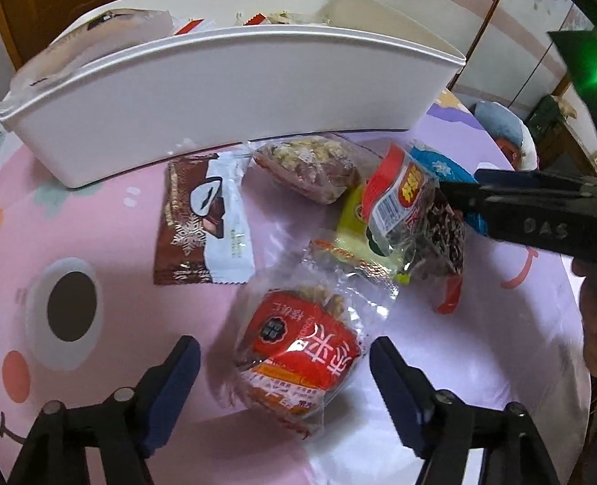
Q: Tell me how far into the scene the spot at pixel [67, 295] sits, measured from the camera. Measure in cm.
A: 11
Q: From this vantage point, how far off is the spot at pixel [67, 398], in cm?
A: 9
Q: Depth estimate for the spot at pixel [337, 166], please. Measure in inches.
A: 5
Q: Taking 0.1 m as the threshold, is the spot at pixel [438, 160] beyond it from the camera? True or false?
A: True
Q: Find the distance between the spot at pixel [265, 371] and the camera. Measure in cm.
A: 9
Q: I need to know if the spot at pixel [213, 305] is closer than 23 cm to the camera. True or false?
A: True
